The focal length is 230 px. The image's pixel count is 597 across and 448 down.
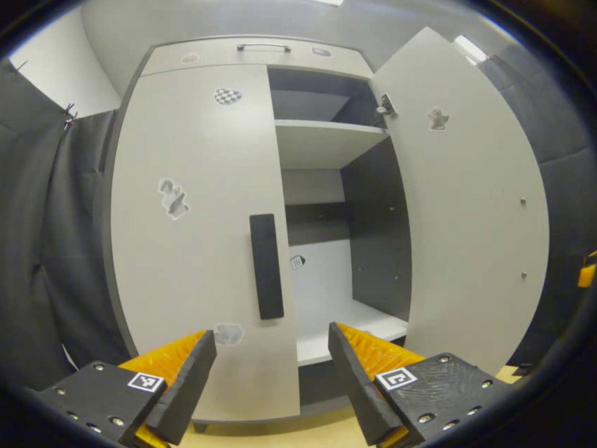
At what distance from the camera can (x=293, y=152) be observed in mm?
480

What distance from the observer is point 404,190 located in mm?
394

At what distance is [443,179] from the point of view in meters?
0.29

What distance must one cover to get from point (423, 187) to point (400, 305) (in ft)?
0.92

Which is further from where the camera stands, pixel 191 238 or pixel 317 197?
pixel 317 197

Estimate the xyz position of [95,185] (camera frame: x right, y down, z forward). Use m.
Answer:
(-0.784, -0.171, 0.591)

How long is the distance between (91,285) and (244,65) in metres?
0.98

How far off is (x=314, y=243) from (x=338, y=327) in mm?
479

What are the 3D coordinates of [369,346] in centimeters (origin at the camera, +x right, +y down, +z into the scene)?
(4.4, 8.1, 10.9)

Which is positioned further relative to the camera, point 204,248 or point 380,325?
point 380,325

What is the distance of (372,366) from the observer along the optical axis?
0.285 feet

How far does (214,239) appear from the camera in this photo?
0.28m

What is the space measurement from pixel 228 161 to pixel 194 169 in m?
0.05

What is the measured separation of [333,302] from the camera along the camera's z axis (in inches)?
24.33

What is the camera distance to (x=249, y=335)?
278 millimetres

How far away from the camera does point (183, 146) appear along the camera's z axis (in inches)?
11.05

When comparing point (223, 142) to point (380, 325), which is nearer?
point (223, 142)

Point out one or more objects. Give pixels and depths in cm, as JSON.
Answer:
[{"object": "shelf", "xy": [322, 139], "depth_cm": 42.6}]
